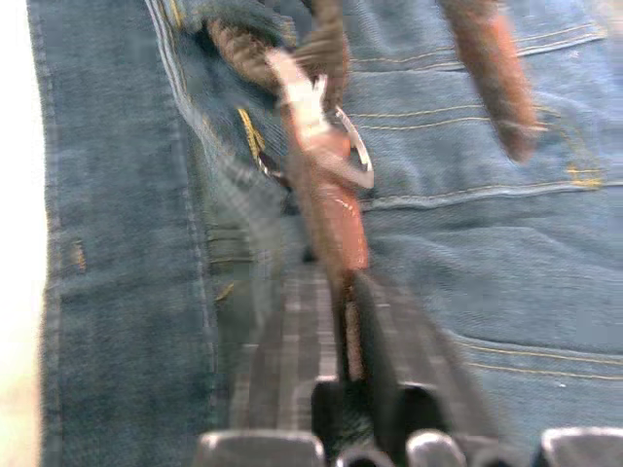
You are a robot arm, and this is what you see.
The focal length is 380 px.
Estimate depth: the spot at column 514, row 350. The spot at column 514, row 350 sits 5.4 inches from the camera.
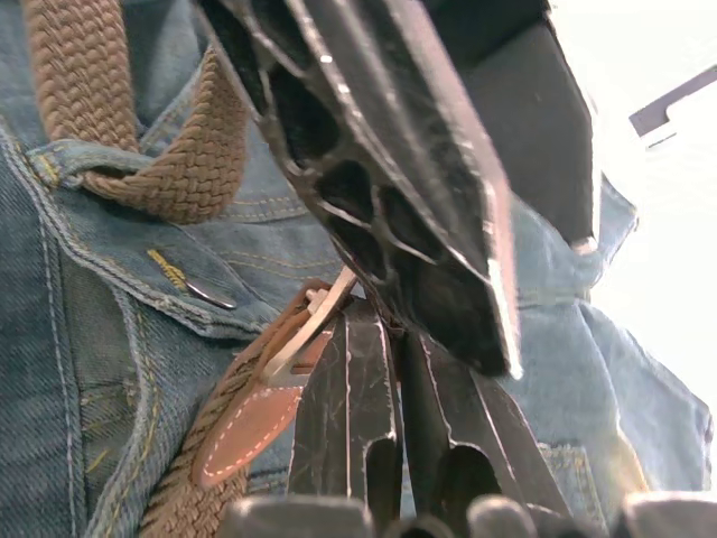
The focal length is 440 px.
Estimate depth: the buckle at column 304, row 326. The buckle at column 304, row 326 sits 3.8 inches from the camera.
